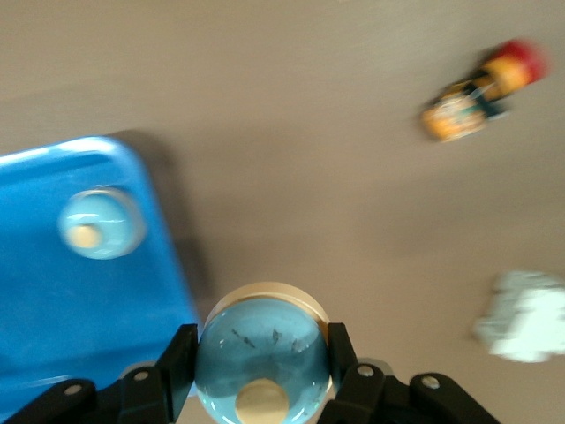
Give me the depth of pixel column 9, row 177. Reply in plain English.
Around 293 mm.
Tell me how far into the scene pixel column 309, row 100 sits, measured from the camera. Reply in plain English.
Somewhere near 281 mm.
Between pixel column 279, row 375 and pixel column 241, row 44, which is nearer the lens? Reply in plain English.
The nearer one is pixel column 279, row 375.
